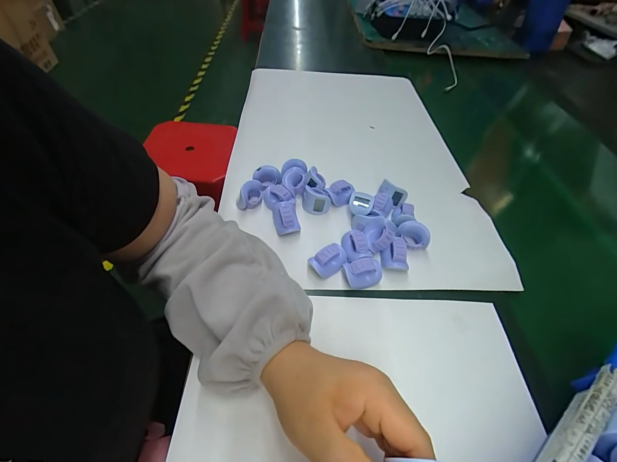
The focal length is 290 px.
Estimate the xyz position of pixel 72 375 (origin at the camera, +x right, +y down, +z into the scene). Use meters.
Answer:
(-0.207, 0.126, 0.251)

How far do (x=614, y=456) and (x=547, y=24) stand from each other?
100.8cm

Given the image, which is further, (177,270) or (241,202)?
(241,202)

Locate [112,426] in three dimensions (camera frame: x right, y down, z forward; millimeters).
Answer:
(-175, 175, 258)

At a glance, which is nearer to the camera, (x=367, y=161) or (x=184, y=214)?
(x=184, y=214)

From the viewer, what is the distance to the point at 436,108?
108.0cm

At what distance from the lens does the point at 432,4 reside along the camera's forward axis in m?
0.737

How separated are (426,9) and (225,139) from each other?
2.144ft

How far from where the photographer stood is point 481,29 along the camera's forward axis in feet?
2.930

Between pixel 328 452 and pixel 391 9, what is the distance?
93.5cm

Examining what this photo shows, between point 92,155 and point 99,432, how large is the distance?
0.779ft

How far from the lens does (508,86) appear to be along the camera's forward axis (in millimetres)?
989

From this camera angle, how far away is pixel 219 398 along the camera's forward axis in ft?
0.807

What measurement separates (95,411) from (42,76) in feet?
0.882

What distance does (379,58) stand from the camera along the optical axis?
817 mm

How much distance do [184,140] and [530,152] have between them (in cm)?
155.0

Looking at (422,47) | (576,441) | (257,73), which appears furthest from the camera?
(422,47)

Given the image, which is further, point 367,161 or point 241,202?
point 367,161

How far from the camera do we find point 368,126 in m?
0.864

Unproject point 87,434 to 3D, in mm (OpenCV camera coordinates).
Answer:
(-192, 177, 249)

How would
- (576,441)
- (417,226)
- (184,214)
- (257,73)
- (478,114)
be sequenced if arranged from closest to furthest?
1. (576,441)
2. (184,214)
3. (417,226)
4. (257,73)
5. (478,114)

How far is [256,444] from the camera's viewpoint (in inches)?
9.20

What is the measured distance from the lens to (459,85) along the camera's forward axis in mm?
955
